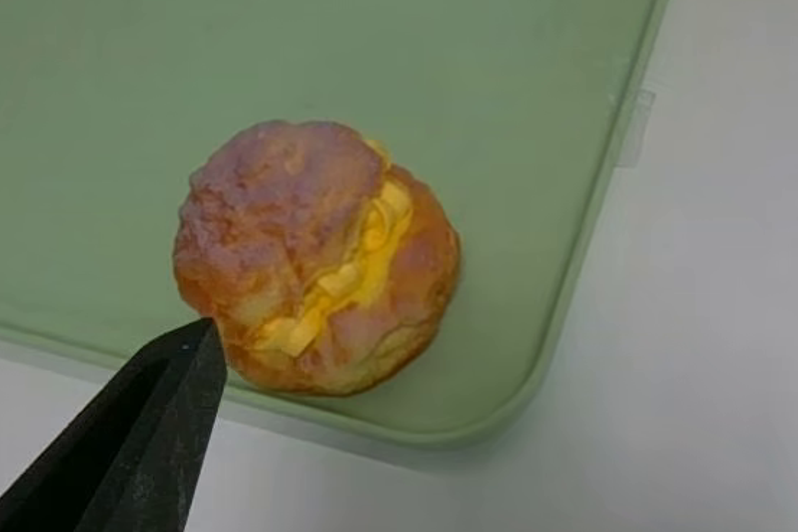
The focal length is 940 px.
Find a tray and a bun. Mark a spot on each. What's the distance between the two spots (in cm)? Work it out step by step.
Tray: pixel (5, 30), depth ≈ 36.1 cm
Bun: pixel (319, 257), depth ≈ 23.6 cm
Gap across the image ≈ 18.1 cm
Depth gap = 36.1 - 23.6 = 12.5 cm
Total distance = sqrt(gap across the image^2 + depth gap^2) = sqrt(18.1^2 + 12.5^2) = 22.0 cm
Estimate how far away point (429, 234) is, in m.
0.255
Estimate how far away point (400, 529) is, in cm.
25.9
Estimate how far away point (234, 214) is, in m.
0.237
